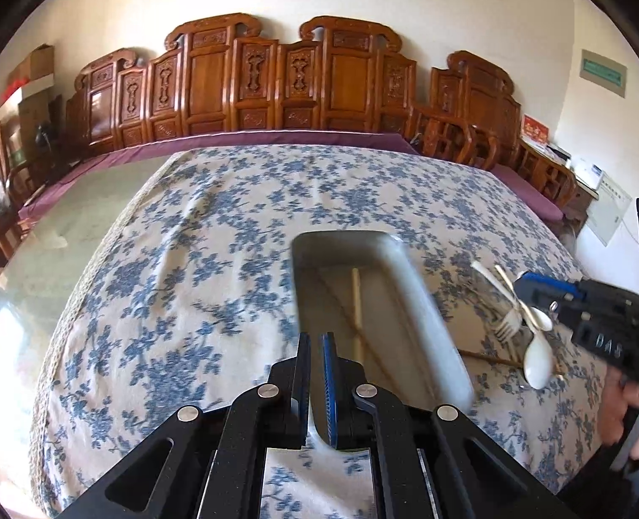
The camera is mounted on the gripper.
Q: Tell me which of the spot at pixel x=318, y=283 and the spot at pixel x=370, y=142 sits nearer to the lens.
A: the spot at pixel x=318, y=283
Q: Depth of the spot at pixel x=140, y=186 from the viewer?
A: 0.451 metres
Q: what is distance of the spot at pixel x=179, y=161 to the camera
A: 0.537 metres
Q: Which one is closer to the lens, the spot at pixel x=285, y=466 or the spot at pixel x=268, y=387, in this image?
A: the spot at pixel x=268, y=387
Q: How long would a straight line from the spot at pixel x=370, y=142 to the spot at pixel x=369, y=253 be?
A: 0.934 metres
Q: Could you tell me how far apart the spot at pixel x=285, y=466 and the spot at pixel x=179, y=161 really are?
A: 0.640 metres
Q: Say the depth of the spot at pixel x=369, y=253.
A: 0.296 metres
